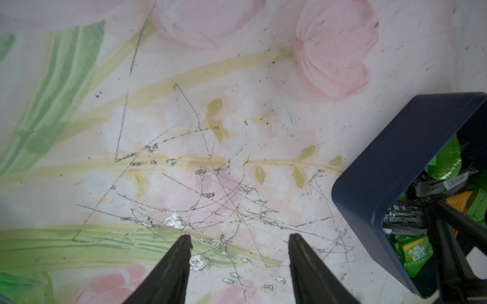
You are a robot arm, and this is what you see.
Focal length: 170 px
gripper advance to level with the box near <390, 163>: 96 millimeters
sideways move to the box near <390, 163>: 164 millimeters to the right
